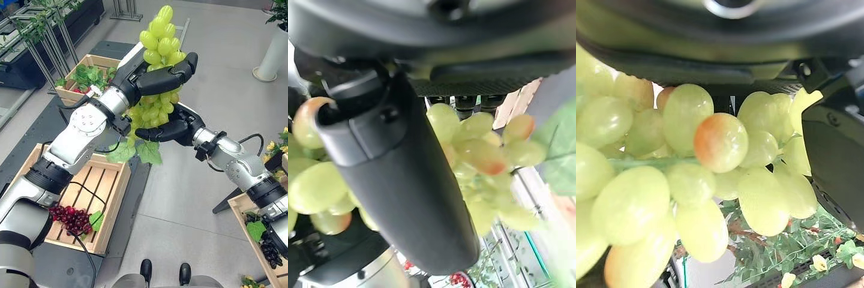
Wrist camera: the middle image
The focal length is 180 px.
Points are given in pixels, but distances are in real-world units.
The spot at pixel (437, 53) and the spot at pixel (437, 266) sit about 8.0 centimeters from each other.
The z-distance from the camera to the spot at pixel (437, 53) is 4.9 centimeters.
Seen from the camera, the spot at pixel (409, 196) lies at a depth of 6.1 centimeters.
The actual distance between the spot at pixel (414, 133) and the spot at pixel (409, 196) is close to 2.1 centimeters.
From the lens, the spot at pixel (491, 90) is about 8.3 centimeters away.
The distance between the camera and the spot at pixel (437, 266) comes out to 7.5 centimeters.
In camera coordinates, the spot at pixel (437, 85) has a depth of 8.1 centimeters.
The spot at pixel (414, 133) is at a depth of 5.9 centimeters.
